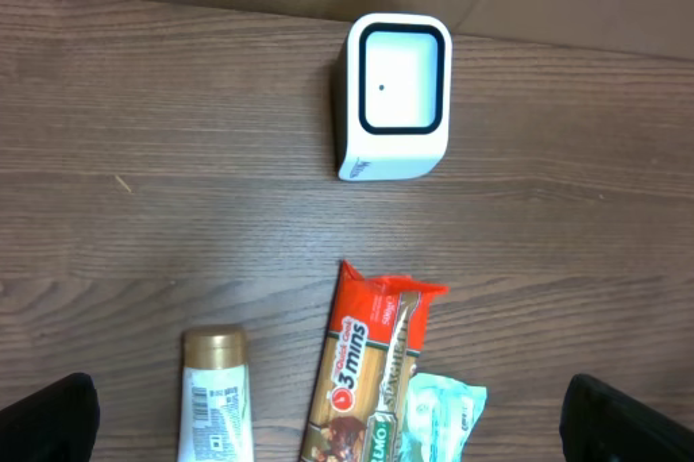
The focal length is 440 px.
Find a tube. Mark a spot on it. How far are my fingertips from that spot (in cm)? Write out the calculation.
Where the fingertips would meet: at (318, 400), depth ≈ 9.5 cm
Tube: at (215, 446), depth ≈ 33.2 cm
Forward = object depth − fingertip depth = 33.2 − 9.5 = 23.7 cm
Right of the fingertips ≈ -8.1 cm
Down from the fingertips ≈ 11.9 cm
Straight-line distance = √(forward² + right² + down²) = √(23.7² + (-8.1)² + 11.9²) = 27.7 cm
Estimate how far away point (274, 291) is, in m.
0.390
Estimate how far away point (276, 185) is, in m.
0.402
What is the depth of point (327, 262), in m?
0.402
